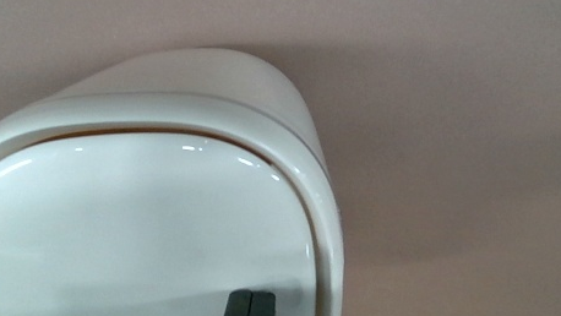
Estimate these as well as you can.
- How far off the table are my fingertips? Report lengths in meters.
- Approximately 0.14 m.
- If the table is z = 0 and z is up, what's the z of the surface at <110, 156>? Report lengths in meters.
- Approximately 0.14 m.
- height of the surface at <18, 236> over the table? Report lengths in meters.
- Approximately 0.14 m.
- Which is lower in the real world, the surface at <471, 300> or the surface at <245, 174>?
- The surface at <471, 300>.
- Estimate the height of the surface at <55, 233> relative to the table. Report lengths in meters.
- Approximately 0.14 m.
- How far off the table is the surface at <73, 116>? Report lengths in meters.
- Approximately 0.13 m.
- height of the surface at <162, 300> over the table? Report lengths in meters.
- Approximately 0.14 m.
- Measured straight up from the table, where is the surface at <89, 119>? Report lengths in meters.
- Approximately 0.13 m.
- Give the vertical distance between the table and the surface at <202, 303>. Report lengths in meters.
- Approximately 0.14 m.
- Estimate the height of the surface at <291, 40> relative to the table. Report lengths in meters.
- Approximately 0.00 m.
